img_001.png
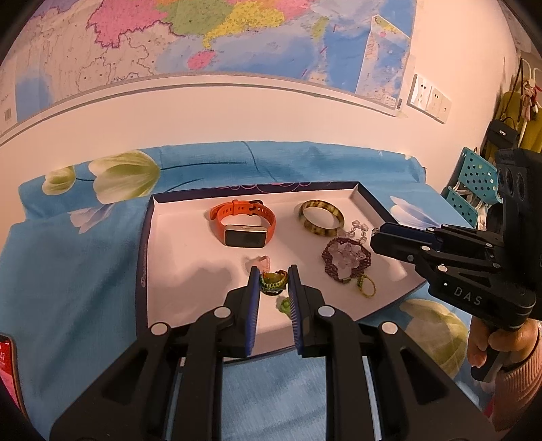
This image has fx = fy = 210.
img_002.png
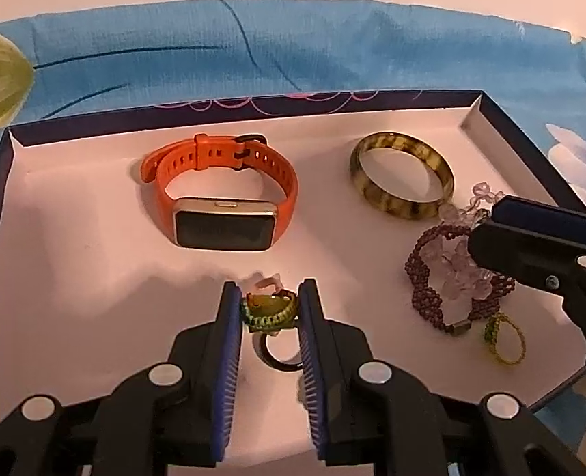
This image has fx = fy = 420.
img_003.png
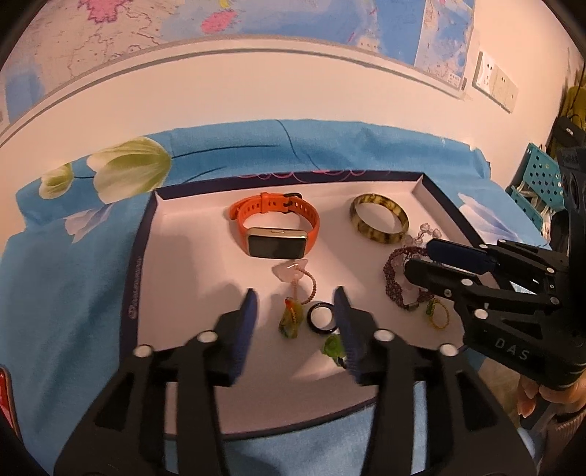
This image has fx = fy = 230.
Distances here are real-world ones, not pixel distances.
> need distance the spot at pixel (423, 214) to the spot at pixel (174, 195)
about 26.3 cm
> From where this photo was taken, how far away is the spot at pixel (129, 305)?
about 10.2 cm
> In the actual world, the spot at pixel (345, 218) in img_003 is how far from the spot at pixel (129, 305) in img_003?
about 18.9 cm
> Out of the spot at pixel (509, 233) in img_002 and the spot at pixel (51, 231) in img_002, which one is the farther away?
the spot at pixel (51, 231) in img_002
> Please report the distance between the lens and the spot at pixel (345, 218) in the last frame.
about 20.7 cm
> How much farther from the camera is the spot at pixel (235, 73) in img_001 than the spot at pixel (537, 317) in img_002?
5.6 cm
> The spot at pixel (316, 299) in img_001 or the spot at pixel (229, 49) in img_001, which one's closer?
the spot at pixel (316, 299) in img_001
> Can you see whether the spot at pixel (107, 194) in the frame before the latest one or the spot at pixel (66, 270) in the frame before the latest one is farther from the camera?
the spot at pixel (107, 194) in the frame before the latest one
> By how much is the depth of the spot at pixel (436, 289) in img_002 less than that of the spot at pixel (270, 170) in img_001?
15.1 cm
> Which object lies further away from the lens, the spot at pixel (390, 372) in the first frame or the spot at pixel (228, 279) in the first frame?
the spot at pixel (228, 279) in the first frame
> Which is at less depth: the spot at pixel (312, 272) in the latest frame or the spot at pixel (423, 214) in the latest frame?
the spot at pixel (312, 272) in the latest frame
